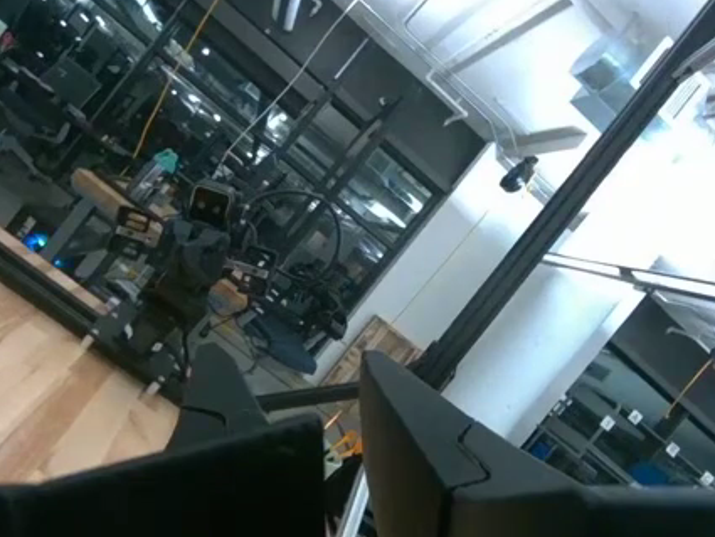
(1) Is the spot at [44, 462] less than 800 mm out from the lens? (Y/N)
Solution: Y
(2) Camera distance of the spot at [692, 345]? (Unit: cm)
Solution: 453.0
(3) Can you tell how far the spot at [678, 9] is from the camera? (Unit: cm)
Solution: 256.5
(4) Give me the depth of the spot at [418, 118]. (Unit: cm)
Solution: 444.7
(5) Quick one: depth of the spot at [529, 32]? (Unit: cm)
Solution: 351.0
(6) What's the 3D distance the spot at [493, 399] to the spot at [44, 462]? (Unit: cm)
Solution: 391.9
